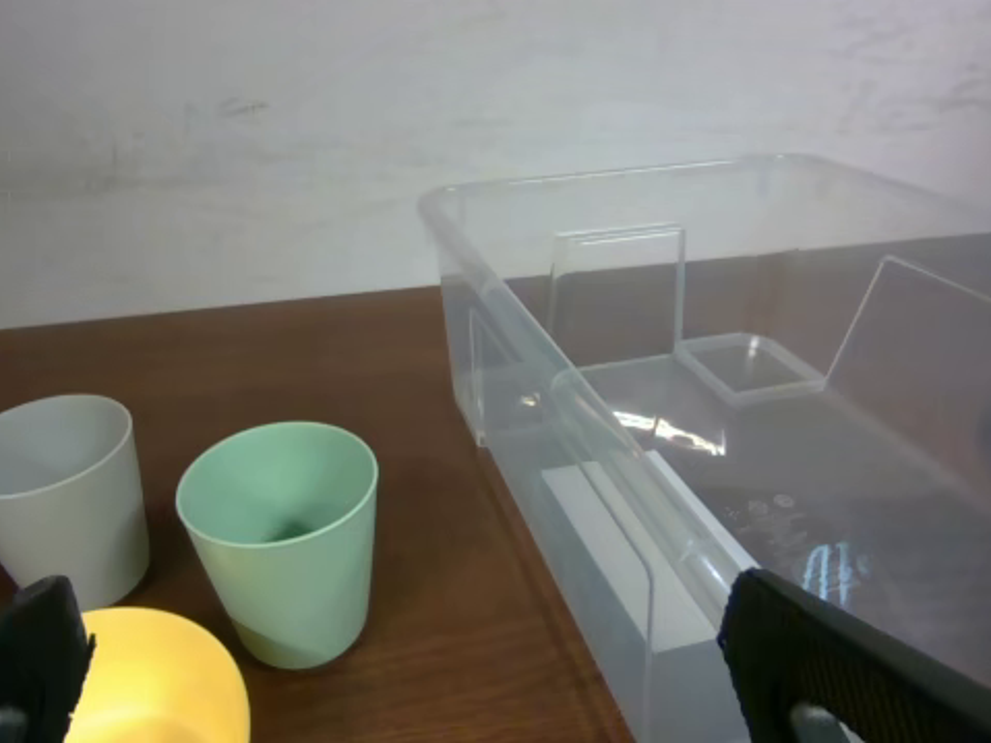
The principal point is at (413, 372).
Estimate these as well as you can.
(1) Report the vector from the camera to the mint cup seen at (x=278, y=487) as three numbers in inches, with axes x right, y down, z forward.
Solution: [-2.4, 2.1, 12.1]
